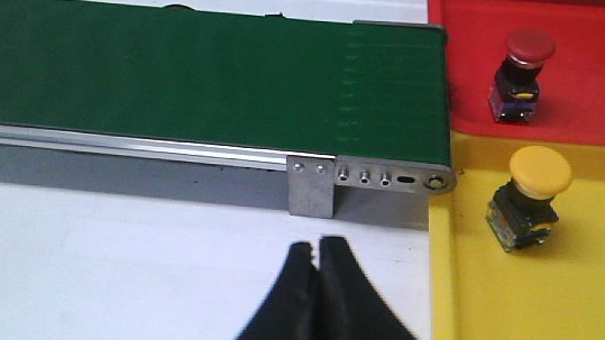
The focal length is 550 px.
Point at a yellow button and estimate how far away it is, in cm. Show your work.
Location: (539, 170)
Endpoints: (528, 146), (552, 194)
Size in the image = √((552 - 528)² + (194 - 146)²) = 54 px
True size ≈ 3.6 cm
Depth = focal length × true size / size in the image = 550 × 3.6 / 54 = 36.7 cm
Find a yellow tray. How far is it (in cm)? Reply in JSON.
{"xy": [559, 327], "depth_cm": 35.8}
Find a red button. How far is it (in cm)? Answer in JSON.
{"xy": [530, 44], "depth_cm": 43.2}
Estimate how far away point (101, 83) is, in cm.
41.7
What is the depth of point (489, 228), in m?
0.408
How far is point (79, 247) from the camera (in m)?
0.402
